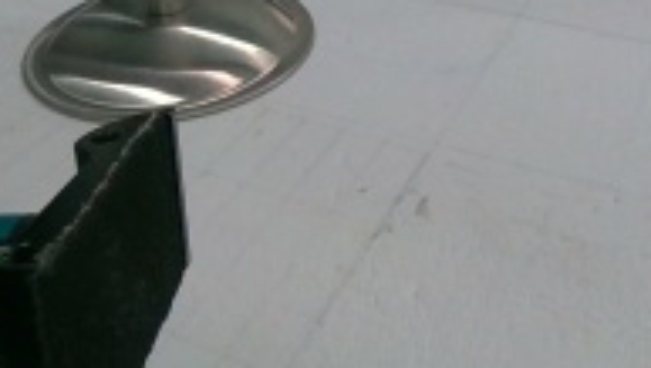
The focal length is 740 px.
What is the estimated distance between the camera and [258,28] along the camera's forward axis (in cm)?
37.6

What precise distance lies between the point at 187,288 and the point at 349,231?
61 millimetres

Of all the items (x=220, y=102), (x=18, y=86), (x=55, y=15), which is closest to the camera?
(x=220, y=102)

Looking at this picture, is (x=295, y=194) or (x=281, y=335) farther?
(x=295, y=194)

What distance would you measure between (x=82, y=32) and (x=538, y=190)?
24.7cm

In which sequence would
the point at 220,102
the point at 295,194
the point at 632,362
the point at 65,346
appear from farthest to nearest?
the point at 220,102 → the point at 295,194 → the point at 632,362 → the point at 65,346

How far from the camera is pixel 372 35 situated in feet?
1.25

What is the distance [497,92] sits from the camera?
13.15 inches

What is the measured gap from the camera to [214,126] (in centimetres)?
32.4

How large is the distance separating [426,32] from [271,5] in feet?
0.28

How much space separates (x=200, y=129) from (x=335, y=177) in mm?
68

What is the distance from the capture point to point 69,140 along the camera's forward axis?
1.058 ft

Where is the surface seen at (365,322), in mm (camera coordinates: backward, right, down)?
(-239, 13, 44)

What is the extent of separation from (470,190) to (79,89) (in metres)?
0.19

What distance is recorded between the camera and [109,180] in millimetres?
82

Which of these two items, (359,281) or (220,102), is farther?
(220,102)

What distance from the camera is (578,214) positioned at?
271 millimetres

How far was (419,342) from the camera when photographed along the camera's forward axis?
0.23 metres

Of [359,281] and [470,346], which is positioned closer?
[470,346]

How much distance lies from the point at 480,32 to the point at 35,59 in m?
0.23

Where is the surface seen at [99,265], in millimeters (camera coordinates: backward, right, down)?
(-78, -23, 8)

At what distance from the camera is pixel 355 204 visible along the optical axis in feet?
0.92

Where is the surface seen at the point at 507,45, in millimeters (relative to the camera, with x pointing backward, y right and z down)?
(-367, 94, -71)
